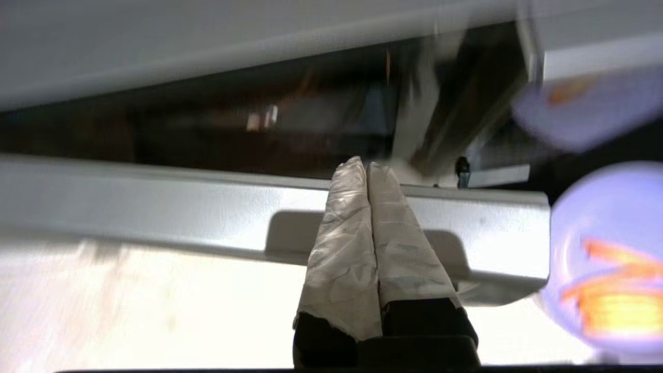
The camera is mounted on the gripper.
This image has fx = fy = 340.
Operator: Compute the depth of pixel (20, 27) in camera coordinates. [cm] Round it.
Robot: Approximately 17cm.
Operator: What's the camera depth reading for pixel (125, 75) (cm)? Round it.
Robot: Approximately 16cm.
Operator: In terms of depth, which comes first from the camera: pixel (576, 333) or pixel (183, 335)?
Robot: Pixel (576, 333).
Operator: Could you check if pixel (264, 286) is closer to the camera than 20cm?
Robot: Nope.
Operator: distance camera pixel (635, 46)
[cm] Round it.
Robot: Approximately 14cm.
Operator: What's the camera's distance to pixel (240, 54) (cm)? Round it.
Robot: Approximately 15cm.
